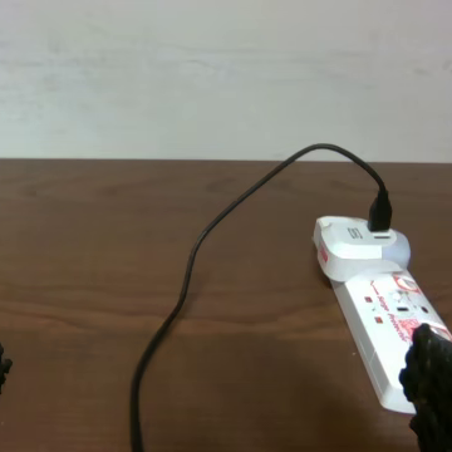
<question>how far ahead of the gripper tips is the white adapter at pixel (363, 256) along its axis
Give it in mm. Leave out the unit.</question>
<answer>203</answer>
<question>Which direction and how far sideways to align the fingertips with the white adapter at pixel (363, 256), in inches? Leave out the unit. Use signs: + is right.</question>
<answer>+5.1</answer>
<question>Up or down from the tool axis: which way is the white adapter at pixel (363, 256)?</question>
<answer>down</answer>
